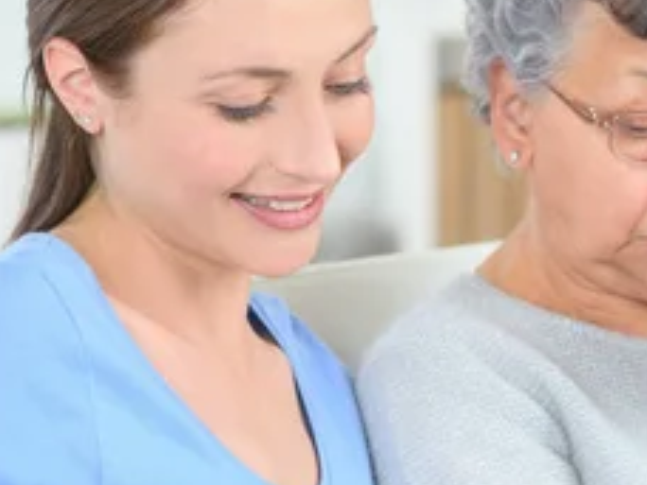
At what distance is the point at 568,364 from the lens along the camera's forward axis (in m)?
1.82

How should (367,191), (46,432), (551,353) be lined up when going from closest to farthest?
(46,432)
(551,353)
(367,191)

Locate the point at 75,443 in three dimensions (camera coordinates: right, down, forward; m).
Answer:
(-0.14, 0.11, 1.49)

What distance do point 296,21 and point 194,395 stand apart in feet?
0.77

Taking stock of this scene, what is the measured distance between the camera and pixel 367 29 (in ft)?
5.21

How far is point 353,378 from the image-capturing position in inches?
73.3

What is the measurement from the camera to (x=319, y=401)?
1731mm

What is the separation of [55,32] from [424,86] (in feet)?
14.5

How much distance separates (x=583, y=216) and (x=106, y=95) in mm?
405

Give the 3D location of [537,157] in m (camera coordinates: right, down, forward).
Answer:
(0.15, -0.06, 1.85)

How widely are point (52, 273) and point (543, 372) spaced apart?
1.29ft

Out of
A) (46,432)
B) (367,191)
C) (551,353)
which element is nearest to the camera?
(46,432)

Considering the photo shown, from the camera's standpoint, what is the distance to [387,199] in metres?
6.35

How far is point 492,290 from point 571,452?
147mm

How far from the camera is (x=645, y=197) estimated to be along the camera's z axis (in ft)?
5.91

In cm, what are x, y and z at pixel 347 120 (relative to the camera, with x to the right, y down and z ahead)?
(1, -7, 158)

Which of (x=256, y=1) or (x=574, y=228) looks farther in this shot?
(x=574, y=228)

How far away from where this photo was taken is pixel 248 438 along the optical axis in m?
1.62

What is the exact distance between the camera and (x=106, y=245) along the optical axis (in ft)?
5.27

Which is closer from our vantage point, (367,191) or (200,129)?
(200,129)

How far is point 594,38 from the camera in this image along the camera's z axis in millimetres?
1790

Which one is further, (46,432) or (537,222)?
(537,222)

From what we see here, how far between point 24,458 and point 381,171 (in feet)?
16.3
